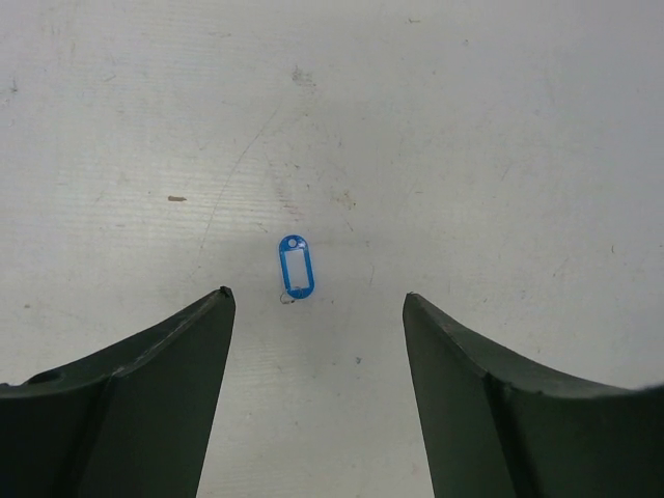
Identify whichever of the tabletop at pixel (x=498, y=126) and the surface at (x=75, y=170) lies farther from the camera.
the tabletop at pixel (x=498, y=126)
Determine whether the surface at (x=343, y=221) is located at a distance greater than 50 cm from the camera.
no
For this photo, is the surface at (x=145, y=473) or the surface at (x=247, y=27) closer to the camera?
the surface at (x=145, y=473)
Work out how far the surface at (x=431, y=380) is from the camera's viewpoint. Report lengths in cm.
10.8 cm
